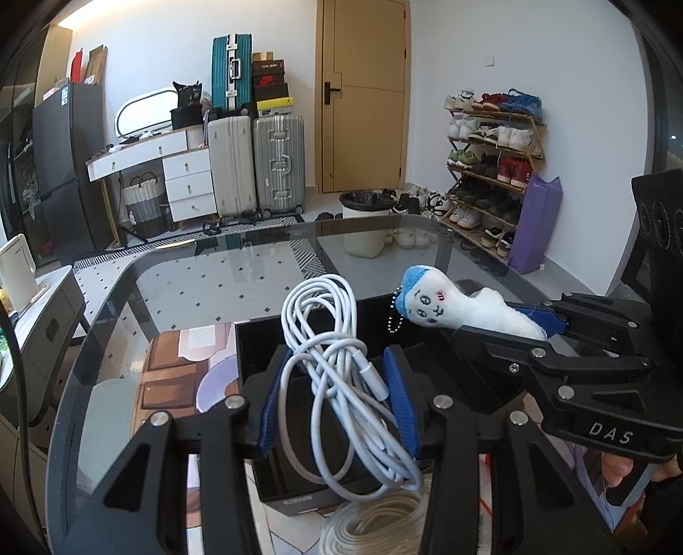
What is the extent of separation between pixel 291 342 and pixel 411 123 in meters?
2.70

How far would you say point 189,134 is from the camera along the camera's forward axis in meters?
1.31

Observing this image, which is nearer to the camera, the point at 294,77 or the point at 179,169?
the point at 179,169

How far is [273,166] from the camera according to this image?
1606 mm

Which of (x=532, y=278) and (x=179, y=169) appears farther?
(x=179, y=169)

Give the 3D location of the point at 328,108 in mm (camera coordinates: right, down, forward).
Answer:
(-104, -1533, 1914)

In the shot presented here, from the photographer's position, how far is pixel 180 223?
1.64 metres

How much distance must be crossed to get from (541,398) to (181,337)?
31.0 centimetres

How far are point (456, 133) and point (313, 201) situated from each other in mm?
1283

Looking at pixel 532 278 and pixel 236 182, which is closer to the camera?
pixel 532 278

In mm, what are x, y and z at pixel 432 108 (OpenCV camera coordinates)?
(812, -1564, 1846)

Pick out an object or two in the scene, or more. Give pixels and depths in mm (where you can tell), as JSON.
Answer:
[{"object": "shoe rack", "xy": [495, 171], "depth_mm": 1275}, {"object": "open black box", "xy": [431, 372]}, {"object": "coiled white cable", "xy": [337, 354]}, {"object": "table stand suitcases", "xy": [261, 167], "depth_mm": 1606}, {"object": "glass table", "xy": [205, 295]}, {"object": "bin", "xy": [366, 209], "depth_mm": 1150}]

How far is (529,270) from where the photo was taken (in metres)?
1.24

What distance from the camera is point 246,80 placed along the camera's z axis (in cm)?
126.8

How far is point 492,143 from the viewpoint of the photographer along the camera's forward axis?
116.6 cm

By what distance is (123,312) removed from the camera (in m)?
0.30

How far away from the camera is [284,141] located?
153.0 centimetres

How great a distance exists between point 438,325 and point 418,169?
254.9 centimetres
